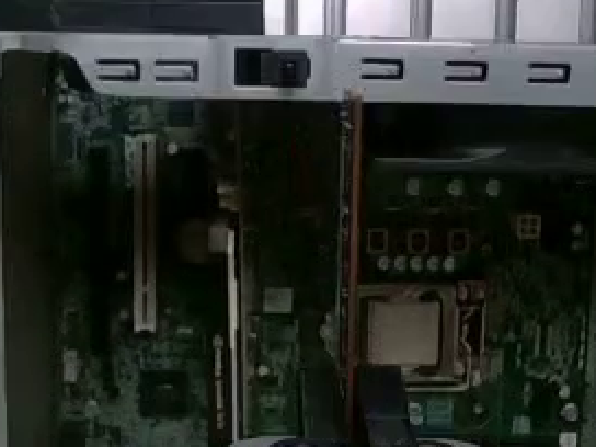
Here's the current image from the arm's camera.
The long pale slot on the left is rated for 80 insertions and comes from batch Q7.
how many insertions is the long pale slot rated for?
80 insertions
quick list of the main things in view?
motherboard, processor, pale slot, upright card, metal case rail
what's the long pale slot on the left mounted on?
the green circuit board
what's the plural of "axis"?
axes
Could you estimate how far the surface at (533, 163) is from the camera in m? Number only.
0.248
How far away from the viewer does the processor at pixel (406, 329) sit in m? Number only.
0.398
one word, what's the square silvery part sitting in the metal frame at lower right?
processor
